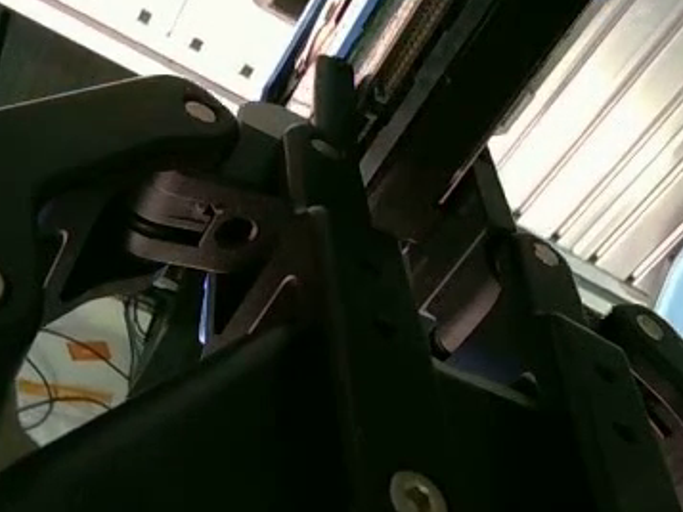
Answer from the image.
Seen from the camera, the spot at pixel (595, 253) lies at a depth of 62.0 cm.
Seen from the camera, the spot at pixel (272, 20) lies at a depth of 51.2 cm.
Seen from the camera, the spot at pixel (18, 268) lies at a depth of 7.4 cm.
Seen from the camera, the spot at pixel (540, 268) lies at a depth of 12.1 cm.
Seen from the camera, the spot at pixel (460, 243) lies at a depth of 13.2 cm.
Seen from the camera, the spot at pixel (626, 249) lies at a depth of 61.6 cm.
